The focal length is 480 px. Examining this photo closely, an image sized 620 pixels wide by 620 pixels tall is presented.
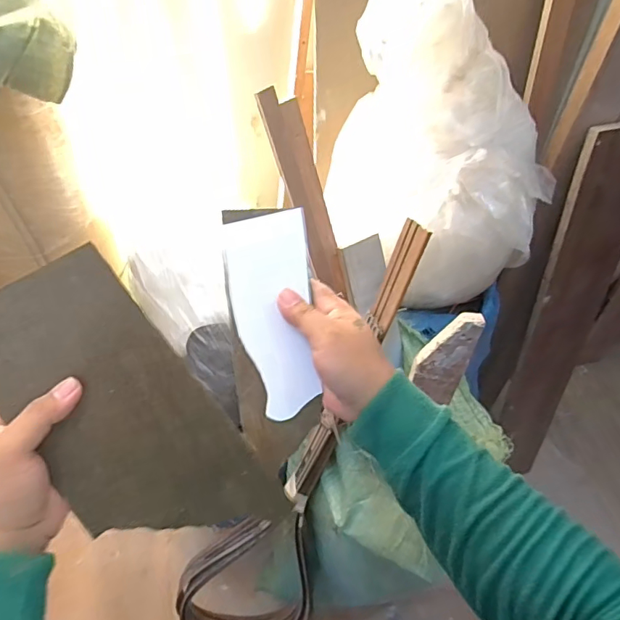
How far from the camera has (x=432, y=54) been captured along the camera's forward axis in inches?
27.17

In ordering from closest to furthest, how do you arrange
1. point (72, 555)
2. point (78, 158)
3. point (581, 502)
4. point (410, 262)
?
point (410, 262), point (78, 158), point (72, 555), point (581, 502)

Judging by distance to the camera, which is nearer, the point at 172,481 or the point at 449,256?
the point at 172,481

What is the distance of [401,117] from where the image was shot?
79.4 cm

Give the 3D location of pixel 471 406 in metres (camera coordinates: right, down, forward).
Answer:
(0.279, 0.166, 0.830)

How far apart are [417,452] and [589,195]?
0.701 m

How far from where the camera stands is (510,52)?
901 millimetres

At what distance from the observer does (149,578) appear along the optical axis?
46.62 inches

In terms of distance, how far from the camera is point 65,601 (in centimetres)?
109.4

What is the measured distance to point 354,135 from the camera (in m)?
0.893

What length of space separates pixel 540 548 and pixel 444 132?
589mm

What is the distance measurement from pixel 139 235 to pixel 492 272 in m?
0.768

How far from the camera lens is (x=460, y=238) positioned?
2.557 feet

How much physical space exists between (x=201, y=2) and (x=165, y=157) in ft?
1.020

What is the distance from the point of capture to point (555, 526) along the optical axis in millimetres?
353

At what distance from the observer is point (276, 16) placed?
2.962ft

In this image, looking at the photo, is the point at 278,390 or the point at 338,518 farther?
the point at 338,518

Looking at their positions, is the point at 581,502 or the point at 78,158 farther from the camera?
the point at 581,502

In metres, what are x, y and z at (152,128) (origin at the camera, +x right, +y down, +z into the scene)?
(-0.334, -0.386, 0.997)

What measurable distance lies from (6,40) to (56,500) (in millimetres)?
538

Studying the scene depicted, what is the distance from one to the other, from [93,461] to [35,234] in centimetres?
60.1

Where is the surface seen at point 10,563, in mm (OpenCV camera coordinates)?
(-195, 164, 309)

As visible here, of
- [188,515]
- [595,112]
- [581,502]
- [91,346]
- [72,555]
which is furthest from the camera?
[581,502]
